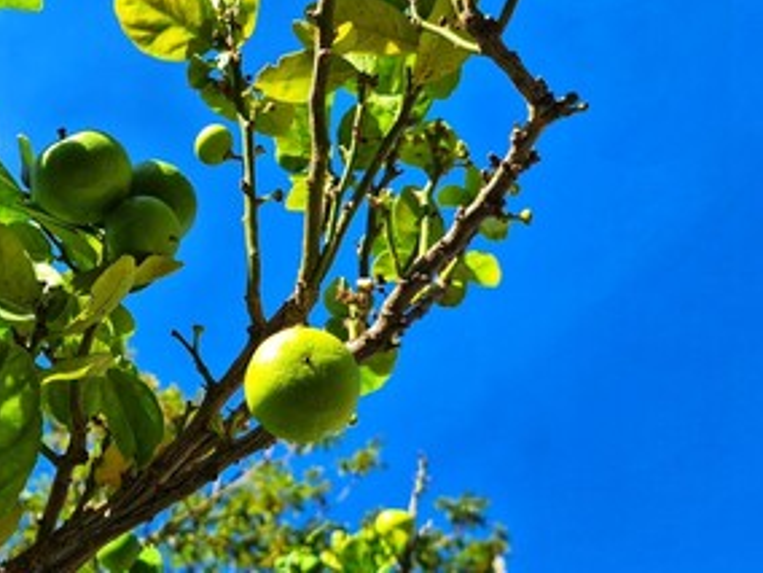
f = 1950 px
To pick up the unripe lemon at (302, 386), how wide is it across?
Answer:
My estimate is 4.7 cm.
What's the z-distance of the unripe lemon at (302, 386) from the camera?
Answer:
Maybe 79.4 cm.
Please, the length of the lemon cluster?
Answer:
Looks like 7.6 cm.
i need the depth for the lemon cluster
Answer:
Maybe 91.0 cm.
